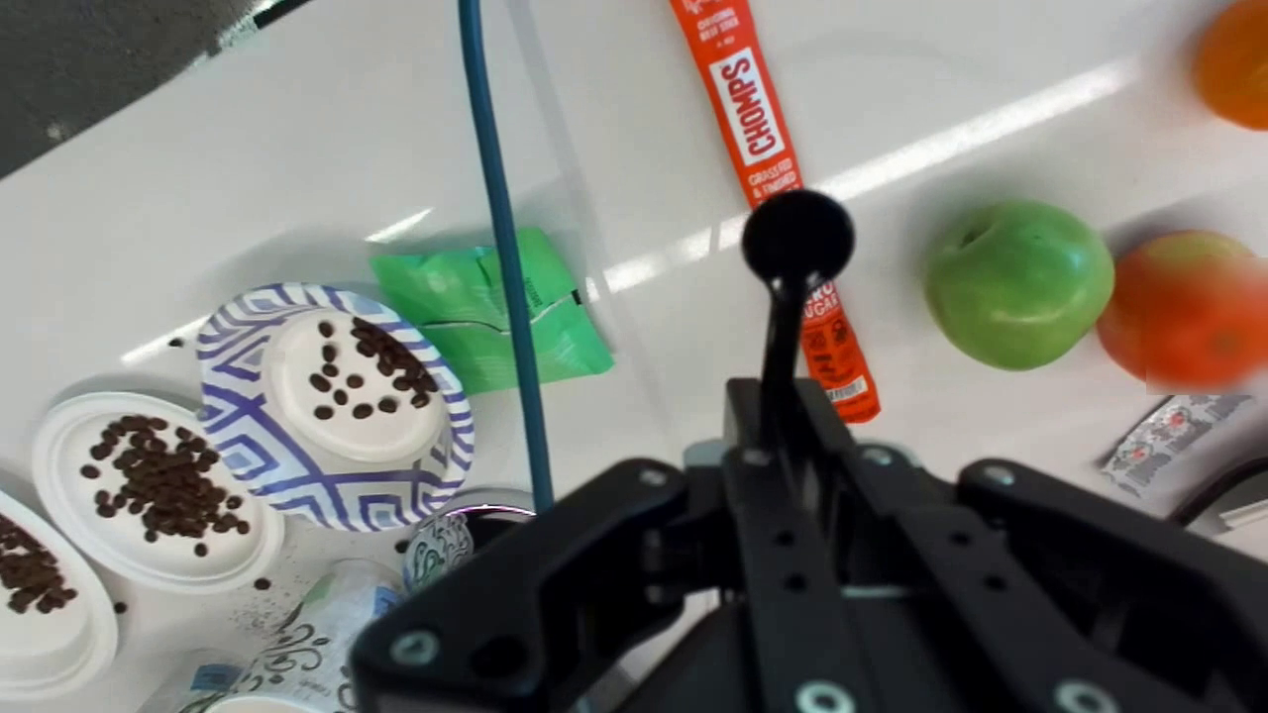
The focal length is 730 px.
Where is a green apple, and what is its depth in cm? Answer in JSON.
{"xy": [1018, 278], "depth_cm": 29.7}
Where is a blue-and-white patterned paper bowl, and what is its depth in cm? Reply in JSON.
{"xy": [363, 473], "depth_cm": 42.4}
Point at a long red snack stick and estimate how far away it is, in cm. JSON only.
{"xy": [755, 125], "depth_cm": 31.6}
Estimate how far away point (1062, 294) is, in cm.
29.5
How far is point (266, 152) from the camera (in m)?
0.35
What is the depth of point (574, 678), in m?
0.10
